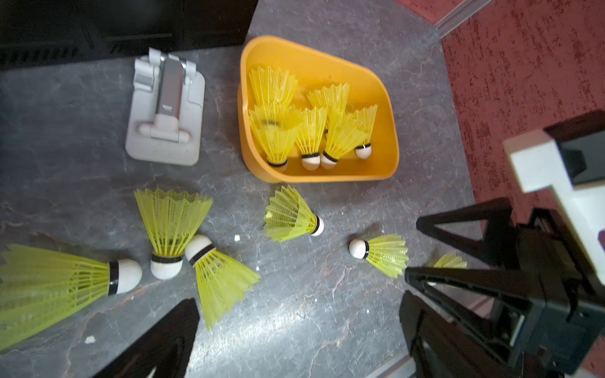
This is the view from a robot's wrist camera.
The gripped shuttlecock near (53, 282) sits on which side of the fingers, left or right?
Left.
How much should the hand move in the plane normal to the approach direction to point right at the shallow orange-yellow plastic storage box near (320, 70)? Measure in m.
Right: 0.030 meters and up: 0.091 meters.
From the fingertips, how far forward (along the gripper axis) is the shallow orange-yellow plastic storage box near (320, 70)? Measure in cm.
28.3 centimeters.
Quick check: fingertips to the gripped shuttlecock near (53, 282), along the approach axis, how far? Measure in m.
0.042 meters.
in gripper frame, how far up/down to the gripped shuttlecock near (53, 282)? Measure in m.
Down: 0.035 meters.
